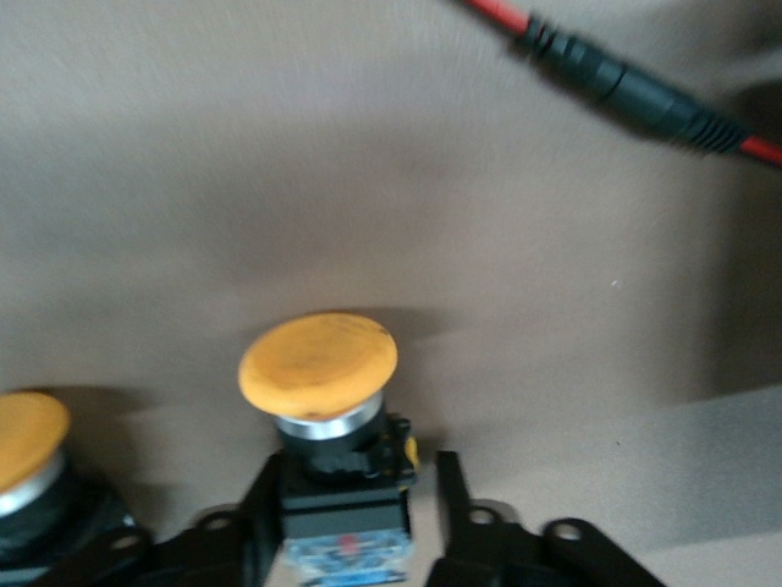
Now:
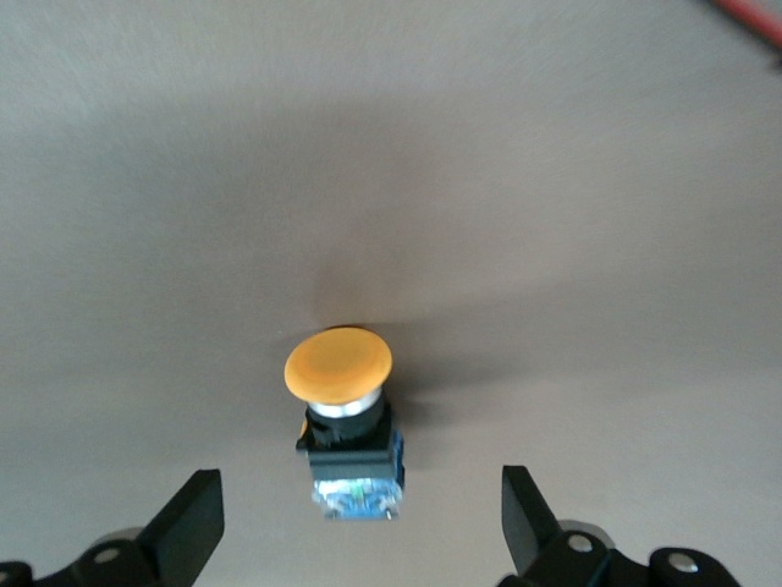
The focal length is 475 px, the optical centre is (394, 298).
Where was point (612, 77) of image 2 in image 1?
[306, 55]
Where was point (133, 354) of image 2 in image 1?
out of view
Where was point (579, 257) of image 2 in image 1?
[316, 295]
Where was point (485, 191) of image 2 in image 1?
[170, 208]
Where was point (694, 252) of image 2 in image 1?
[463, 288]
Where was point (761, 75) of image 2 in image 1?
[496, 60]
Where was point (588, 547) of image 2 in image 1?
on the gripper
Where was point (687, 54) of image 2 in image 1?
[397, 27]
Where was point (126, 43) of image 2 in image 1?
out of view
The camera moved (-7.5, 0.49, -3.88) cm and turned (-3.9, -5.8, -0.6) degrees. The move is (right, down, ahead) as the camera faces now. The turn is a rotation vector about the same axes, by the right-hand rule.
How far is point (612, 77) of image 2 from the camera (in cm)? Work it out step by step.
In image 1: (306, 55)
Lens distortion: small
Corrected for the turn = (306, 55) rotated by (3.9, 5.8, 0.6) degrees = (355, 16)
Disparity in x = 355 - 612 = -257 px
Pixels from centre = 355 - 394 = -39 px
Depth = (focal length · move right - pixels from centre · move ahead) / disparity = (475 · (-7.5) - (-39) · (-3.88)) / (-257) = (-3562.5 - 151.32) / (-257) = -3713.82 / (-257) = 14.5 cm
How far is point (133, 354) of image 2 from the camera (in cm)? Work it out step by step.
In image 1: out of view, so can't triangulate
Depth by eye ≈ 19.9 cm
